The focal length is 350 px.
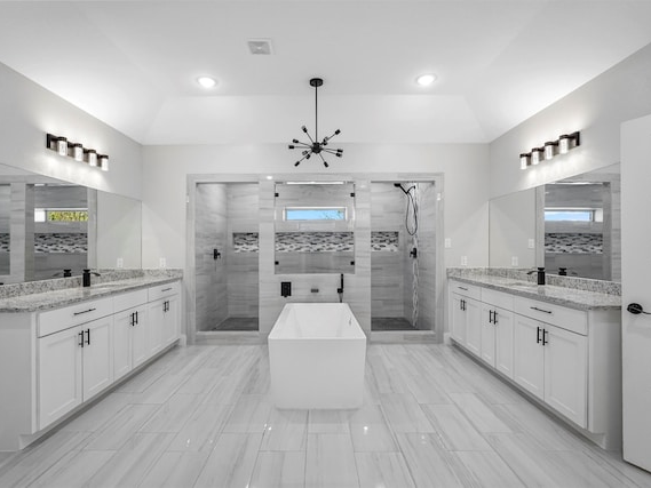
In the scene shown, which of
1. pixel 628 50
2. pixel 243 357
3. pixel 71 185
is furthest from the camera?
pixel 243 357

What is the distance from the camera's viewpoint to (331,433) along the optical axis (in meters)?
2.44

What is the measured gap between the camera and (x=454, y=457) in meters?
2.18

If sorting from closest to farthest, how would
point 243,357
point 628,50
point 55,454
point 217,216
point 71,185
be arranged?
point 55,454 → point 628,50 → point 71,185 → point 243,357 → point 217,216

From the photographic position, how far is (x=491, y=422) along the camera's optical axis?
8.65 ft

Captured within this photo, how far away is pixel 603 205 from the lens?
9.84 ft

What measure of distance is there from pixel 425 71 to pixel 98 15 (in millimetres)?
2943

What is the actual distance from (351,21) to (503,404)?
3.39 meters

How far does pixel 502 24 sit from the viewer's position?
9.45ft

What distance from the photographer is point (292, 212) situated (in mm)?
5063

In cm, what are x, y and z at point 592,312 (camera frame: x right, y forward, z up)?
(173, 232, -45)

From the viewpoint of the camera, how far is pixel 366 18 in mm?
2796

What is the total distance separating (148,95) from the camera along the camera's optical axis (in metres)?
3.95

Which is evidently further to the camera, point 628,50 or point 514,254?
point 514,254

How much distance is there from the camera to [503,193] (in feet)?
14.7

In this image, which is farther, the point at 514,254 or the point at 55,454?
the point at 514,254

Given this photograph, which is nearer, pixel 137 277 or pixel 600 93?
pixel 600 93

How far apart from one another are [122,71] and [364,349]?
3471 mm

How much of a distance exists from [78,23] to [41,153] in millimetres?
1153

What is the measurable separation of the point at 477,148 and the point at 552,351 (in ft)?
9.92

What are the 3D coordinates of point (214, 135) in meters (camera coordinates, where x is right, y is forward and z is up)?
(-1.47, 4.59, 1.44)

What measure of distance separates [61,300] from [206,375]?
1.58m

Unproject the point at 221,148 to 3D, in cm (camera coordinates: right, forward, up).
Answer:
(-142, 471, 130)
